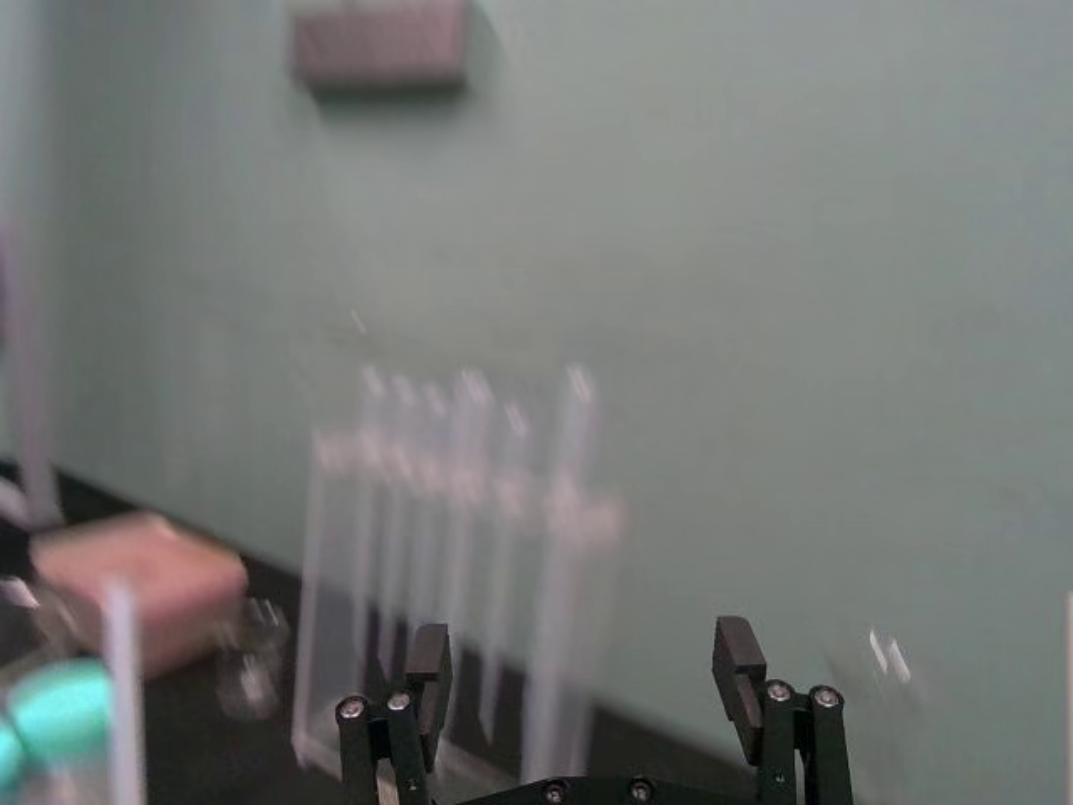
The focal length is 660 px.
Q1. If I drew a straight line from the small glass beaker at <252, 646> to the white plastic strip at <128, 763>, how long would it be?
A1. About 0.247 m

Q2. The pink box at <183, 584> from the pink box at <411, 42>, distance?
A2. About 0.623 m

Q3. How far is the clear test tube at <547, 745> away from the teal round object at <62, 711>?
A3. About 0.185 m

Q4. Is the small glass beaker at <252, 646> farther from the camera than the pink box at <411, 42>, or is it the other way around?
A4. The pink box

